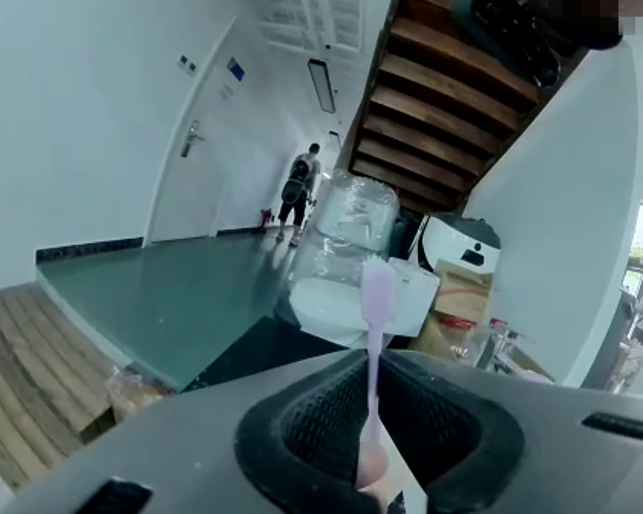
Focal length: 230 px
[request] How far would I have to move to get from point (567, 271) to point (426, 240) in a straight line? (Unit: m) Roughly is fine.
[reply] 0.9
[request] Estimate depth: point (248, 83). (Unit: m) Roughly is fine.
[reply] 2.2
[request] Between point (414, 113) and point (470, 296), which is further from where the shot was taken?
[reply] point (414, 113)
